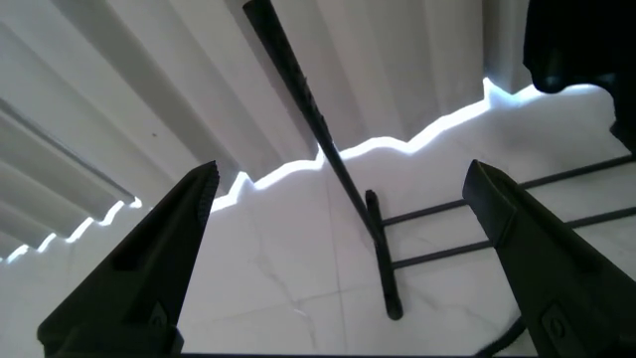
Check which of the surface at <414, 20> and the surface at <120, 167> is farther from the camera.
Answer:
The surface at <120, 167>, by depth.
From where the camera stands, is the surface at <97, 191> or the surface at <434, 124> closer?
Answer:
The surface at <434, 124> is closest.
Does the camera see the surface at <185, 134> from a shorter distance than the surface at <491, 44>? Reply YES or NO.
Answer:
NO.
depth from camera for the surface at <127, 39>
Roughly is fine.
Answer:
Looks like 0.82m.
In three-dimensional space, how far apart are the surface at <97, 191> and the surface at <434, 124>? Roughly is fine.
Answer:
It's about 1.33m.
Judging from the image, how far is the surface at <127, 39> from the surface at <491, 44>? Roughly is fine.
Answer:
It comes to 0.97m.
